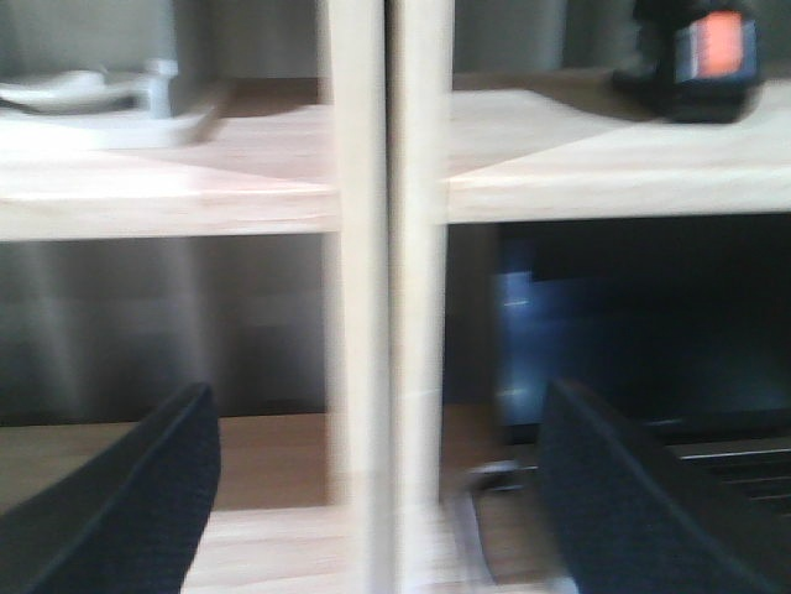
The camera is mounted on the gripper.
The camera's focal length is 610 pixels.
What advance is still needed to bring the fingertips level with the shelf post at pixel (384, 246)? No need to be exact. Don't use digits.
Answer: fifteen centimetres
